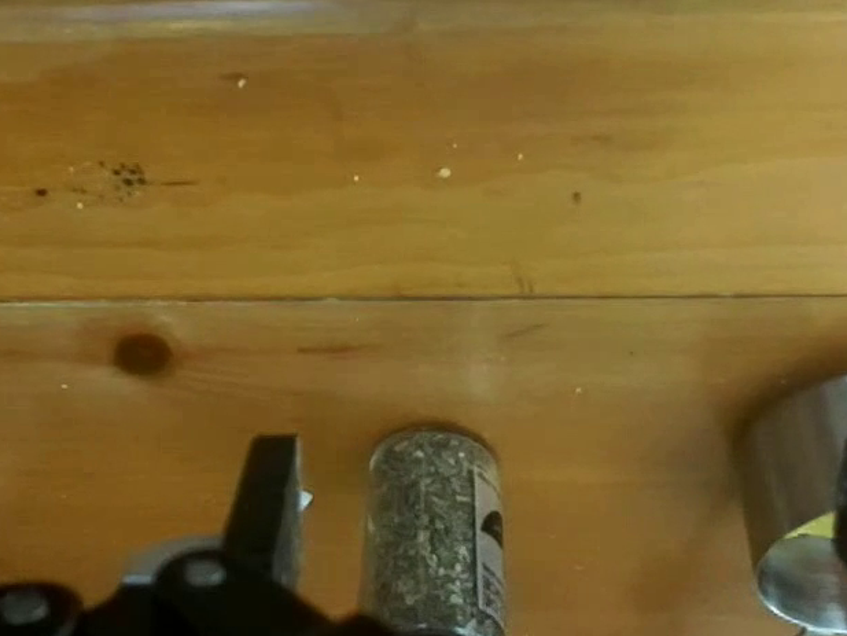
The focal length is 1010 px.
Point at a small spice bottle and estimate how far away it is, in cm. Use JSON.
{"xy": [431, 544], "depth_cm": 28.6}
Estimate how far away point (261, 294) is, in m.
0.288
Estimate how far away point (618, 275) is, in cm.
27.7
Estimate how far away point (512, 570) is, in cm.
36.8
